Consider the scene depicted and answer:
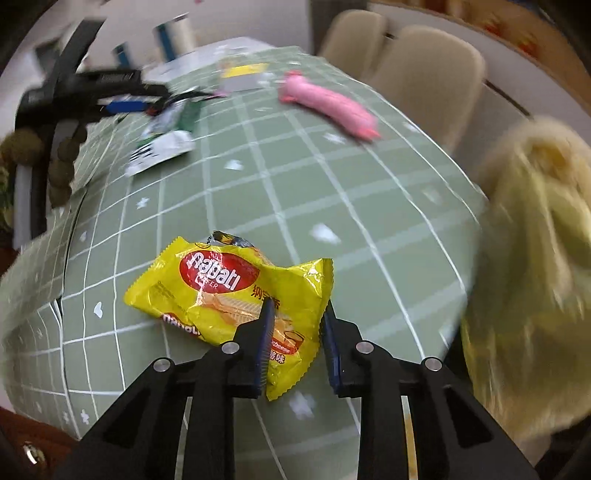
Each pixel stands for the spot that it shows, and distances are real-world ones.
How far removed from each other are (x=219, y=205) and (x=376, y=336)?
152 millimetres

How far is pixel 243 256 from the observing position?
11.7 centimetres

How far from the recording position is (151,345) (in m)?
0.128

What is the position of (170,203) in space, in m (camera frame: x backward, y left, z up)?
(-0.186, 0.116, 0.042)

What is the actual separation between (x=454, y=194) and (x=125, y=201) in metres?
0.334

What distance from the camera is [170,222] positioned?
0.176 metres

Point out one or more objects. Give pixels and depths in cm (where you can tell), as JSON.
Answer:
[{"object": "bag", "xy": [528, 259]}, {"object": "yellow wrapper", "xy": [229, 295], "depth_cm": 11.2}]

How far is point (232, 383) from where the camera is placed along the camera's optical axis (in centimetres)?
6.3

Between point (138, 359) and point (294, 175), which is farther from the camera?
point (294, 175)

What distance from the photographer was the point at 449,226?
150mm

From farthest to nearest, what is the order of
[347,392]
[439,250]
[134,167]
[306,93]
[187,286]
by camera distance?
[306,93] > [134,167] > [439,250] > [187,286] > [347,392]

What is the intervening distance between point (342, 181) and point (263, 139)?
3.93 inches

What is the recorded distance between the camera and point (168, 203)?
0.187m

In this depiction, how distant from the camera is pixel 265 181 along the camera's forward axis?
0.185 meters

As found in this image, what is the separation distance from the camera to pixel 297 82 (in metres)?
0.221

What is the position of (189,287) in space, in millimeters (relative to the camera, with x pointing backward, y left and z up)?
(-112, 57, -21)

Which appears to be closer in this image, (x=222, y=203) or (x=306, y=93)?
(x=222, y=203)

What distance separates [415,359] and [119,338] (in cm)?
21.3
